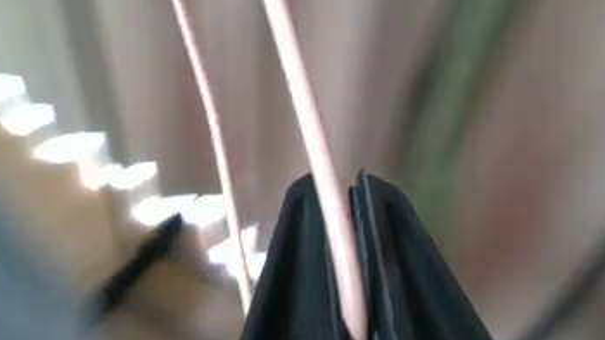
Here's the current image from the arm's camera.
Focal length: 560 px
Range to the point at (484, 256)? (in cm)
The point at (484, 256) sits about 95.5cm away.
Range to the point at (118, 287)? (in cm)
The point at (118, 287) sits about 119.9cm away.
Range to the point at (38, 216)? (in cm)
The point at (38, 216) sits about 130.1cm away.
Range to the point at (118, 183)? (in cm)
The point at (118, 183) sits about 134.4cm away.
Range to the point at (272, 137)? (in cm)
The point at (272, 137) sits about 99.4cm away.
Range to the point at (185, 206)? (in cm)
The point at (185, 206) sits about 129.8cm away.
